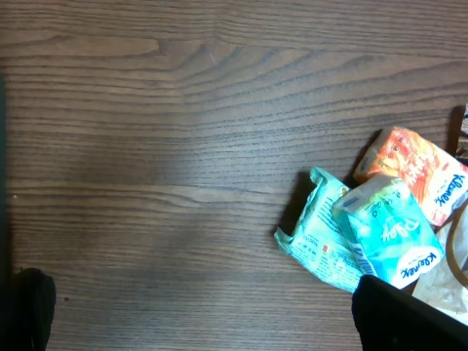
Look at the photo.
### Relative to where the hand is now, is the orange packet at pixel (402,156) left or right?
Easy: right.

### depth of the orange packet at pixel (402,156)
Its depth is about 25.1cm.

